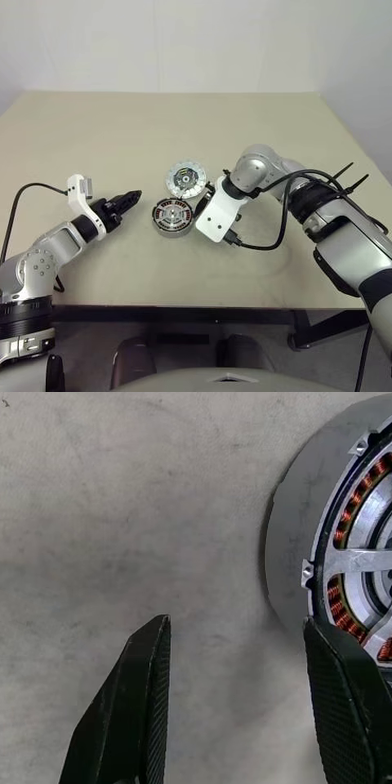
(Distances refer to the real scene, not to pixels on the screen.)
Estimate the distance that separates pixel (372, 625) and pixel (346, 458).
The distance is about 2.0 inches.
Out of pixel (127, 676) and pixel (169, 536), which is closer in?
pixel (127, 676)
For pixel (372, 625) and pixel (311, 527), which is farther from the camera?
I'd go with pixel (372, 625).
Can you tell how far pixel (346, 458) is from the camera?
It's 4.0 inches away.
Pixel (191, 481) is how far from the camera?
Somewhere near 4.4 inches.
